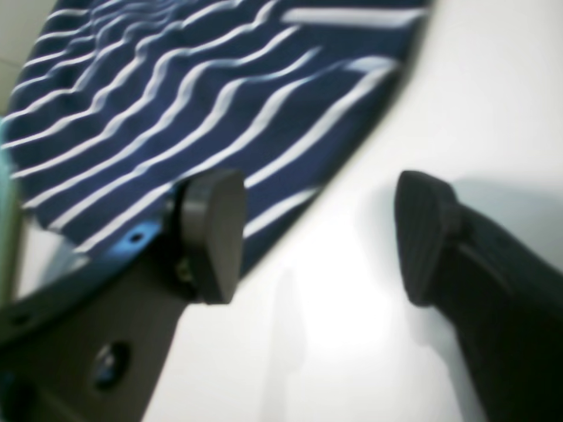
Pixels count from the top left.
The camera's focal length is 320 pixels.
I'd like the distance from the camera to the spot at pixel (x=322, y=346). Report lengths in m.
0.156 meters
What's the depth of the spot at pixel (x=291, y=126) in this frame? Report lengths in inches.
7.6 inches
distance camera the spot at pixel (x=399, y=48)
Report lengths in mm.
154 millimeters
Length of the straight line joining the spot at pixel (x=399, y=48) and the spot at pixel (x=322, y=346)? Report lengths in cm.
15.3 centimeters
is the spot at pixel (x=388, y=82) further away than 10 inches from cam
no
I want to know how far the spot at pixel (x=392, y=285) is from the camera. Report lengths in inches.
5.4 inches
